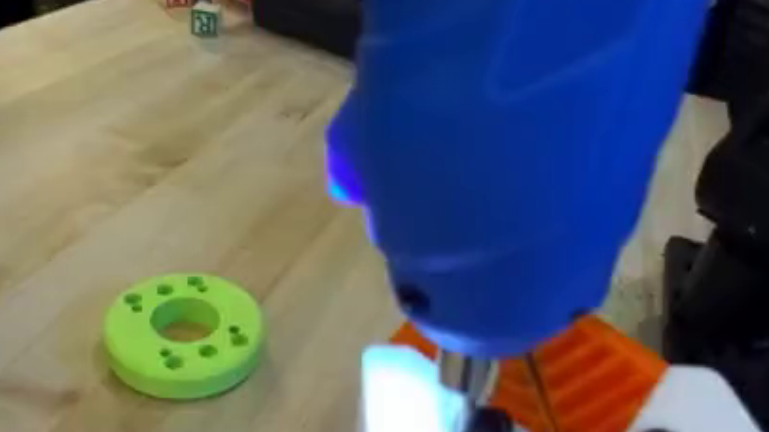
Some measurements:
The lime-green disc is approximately 0.084m in width.
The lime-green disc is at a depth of 0.407m.
